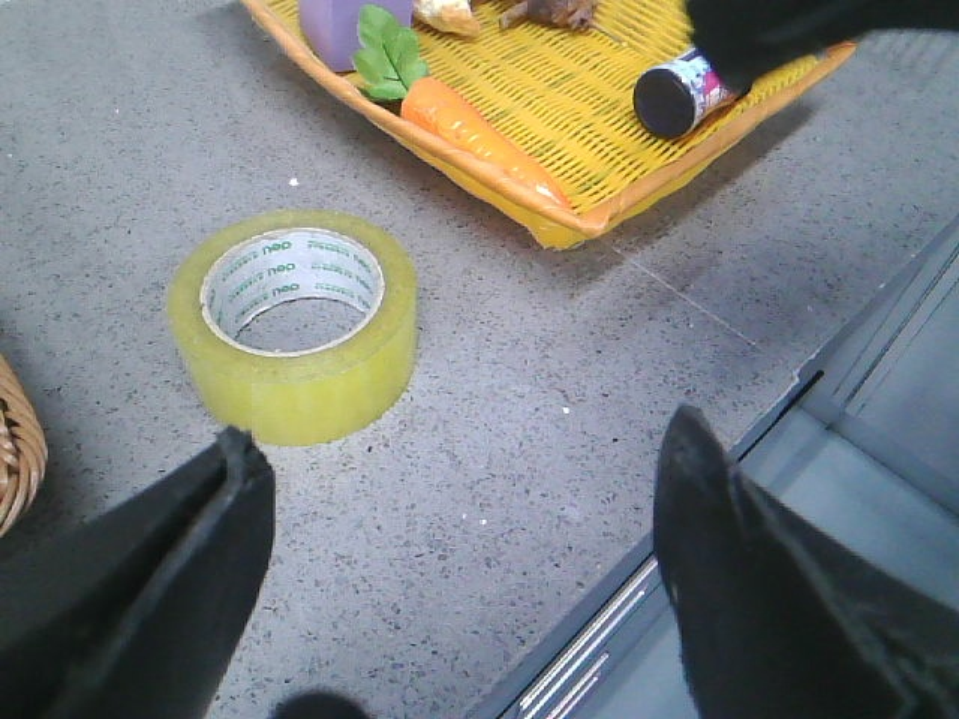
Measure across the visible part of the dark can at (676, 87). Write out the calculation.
True span: about 4.4 cm
Endpoints: (659, 64), (701, 121)
Span in the image = sqrt((701 - 659)^2 + (121 - 64)^2) = 71 px
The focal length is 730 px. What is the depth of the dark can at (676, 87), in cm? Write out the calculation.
Distance from the camera = focal length * true span / span in the image = 730 * 4.4 / 71 = 45.2 cm
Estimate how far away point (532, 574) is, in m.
0.30
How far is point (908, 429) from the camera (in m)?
1.19
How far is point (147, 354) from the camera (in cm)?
36.9
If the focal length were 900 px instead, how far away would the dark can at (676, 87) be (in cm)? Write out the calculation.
Distance from the camera = focal length * true span / span in the image = 900 * 4.4 / 71 = 55.8 cm
